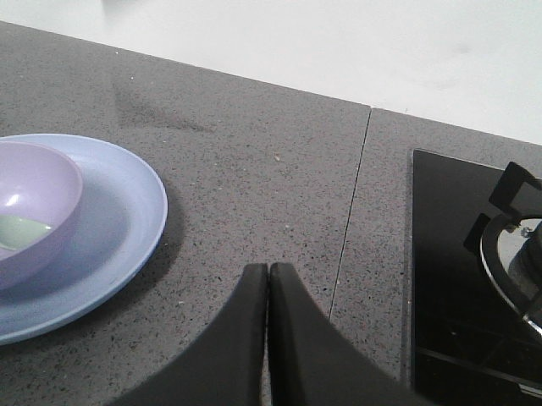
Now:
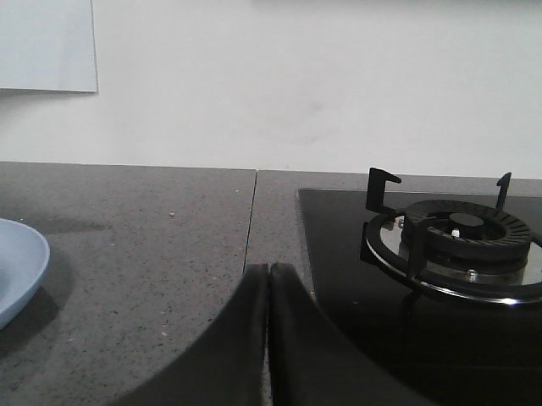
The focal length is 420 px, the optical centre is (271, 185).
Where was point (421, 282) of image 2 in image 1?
[529, 321]
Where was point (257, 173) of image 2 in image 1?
[370, 113]
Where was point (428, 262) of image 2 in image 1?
out of view
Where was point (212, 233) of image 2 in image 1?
[316, 193]
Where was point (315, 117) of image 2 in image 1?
[456, 62]
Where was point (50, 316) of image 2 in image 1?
[163, 270]
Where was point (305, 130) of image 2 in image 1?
[439, 74]
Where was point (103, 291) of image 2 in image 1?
[210, 249]
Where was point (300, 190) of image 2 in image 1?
[415, 151]
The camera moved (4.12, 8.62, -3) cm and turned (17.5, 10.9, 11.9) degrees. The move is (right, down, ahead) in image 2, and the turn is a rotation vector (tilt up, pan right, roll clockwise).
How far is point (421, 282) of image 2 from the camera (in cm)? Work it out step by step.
Match in image 1: (529, 321)
Lens distortion: small
Corrected for the turn = (529, 321) rotated by (-17.5, -10.9, -11.9) degrees = (490, 405)
Disparity in y = 405 - 282 = 123 px
Pixels from centre = 405 - 185 = 220 px
Depth = (focal length * move down - pixels from centre * move ahead) / disparity = (420 * 8.62 - 220 * (-3)) / 123 = (3620.4 - (-660)) / 123 = 4280.4 / 123 = 34.8 cm
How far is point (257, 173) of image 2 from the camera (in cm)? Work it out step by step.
Match in image 1: (370, 113)
Lens distortion: small
Corrected for the turn = (370, 113) rotated by (-17.5, -10.9, -11.9) degrees = (285, 232)
Disparity in y = 232 - 173 = 59 px
Pixels from centre = 232 - 185 = 47 px
Depth = (focal length * move down - pixels from centre * move ahead) / disparity = (420 * 8.62 - 47 * (-3)) / 59 = (3620.4 - (-141)) / 59 = 3761.4 / 59 = 63.8 cm
